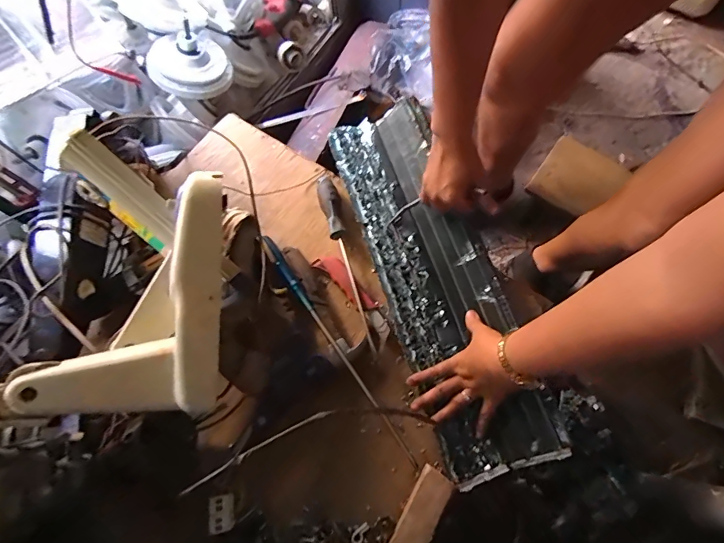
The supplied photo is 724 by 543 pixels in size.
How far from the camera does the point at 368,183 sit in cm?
68.6

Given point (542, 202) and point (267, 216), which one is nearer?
point (267, 216)

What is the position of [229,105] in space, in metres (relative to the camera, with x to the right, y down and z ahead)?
(-0.275, -0.352, 0.911)

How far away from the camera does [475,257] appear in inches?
23.13

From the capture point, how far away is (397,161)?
0.696m

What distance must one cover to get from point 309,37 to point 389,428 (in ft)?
3.144

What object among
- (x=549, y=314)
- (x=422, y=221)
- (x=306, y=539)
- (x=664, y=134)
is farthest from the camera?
(x=664, y=134)

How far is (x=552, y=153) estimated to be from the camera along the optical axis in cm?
94.9

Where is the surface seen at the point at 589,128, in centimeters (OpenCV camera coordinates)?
(68.8, -43.1, 119.2)

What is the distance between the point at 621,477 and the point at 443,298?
1.786ft

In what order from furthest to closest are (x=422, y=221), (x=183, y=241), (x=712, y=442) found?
(x=712, y=442) > (x=422, y=221) > (x=183, y=241)

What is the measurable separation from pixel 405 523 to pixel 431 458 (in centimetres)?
8.6

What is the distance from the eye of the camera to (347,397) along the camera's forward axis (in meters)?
0.580

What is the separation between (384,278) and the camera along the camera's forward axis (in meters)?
0.625

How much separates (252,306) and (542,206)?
0.724 m

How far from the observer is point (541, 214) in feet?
3.188

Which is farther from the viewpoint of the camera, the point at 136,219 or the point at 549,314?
the point at 136,219

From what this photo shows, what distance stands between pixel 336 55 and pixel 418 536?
1.035 m

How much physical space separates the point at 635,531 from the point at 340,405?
0.692 meters

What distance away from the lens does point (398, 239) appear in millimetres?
647

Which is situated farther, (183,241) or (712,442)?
(712,442)

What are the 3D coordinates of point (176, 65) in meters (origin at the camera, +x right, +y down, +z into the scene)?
(-0.332, -0.376, 0.793)

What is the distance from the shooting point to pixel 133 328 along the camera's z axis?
507 millimetres
